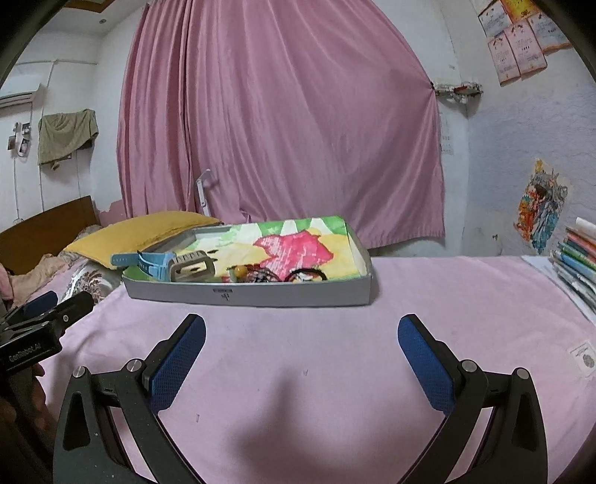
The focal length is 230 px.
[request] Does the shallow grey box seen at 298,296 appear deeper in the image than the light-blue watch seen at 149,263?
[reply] no
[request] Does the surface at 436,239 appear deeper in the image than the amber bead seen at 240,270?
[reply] yes
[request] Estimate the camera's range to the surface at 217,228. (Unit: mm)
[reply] 481 millimetres
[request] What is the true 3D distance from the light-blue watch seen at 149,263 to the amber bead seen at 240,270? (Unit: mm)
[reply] 140 millimetres
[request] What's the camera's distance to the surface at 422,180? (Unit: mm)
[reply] 1169 millimetres
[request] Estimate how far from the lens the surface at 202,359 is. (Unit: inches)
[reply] 6.9 inches
